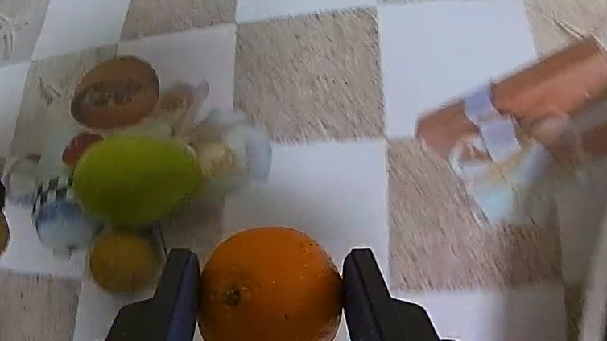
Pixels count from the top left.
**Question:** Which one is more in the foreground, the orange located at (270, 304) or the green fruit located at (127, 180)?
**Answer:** The orange.

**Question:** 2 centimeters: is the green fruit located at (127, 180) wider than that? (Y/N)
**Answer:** Y.

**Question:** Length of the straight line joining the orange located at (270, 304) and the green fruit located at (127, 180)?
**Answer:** 9.6 centimeters.

